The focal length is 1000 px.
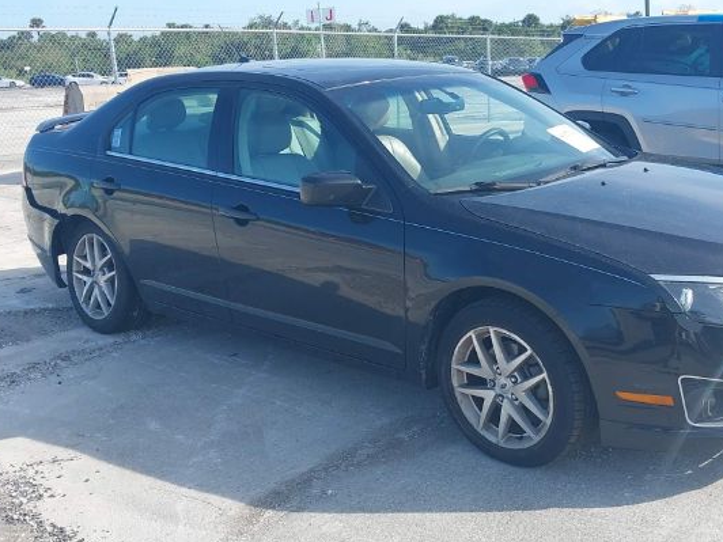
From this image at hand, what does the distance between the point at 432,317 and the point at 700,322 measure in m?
1.16

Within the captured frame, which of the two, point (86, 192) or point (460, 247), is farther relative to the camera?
point (86, 192)

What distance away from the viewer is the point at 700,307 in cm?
362

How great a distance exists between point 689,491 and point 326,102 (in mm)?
2428

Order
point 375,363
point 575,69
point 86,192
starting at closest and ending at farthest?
point 375,363, point 86,192, point 575,69

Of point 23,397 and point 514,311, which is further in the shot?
point 23,397

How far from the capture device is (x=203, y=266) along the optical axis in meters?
5.34

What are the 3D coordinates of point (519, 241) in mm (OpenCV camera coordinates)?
(637, -121, 3994)

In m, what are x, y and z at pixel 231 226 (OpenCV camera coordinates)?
(-0.65, -0.22, 5.10)

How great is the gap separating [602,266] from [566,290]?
165mm

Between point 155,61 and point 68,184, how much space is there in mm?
12718

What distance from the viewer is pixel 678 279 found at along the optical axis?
367 cm

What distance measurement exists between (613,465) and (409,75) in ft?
7.64

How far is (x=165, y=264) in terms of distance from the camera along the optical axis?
5.57 metres

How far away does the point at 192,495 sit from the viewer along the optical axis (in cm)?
408

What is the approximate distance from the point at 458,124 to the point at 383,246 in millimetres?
940

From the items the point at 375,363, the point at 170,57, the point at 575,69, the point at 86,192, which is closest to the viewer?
the point at 375,363

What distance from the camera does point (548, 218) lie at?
161 inches

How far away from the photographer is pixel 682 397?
3663mm

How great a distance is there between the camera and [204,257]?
531cm

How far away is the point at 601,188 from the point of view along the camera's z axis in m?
4.51

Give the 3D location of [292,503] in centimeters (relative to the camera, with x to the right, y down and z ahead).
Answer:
(-27, 92, 395)

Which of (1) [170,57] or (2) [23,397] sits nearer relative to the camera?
(2) [23,397]
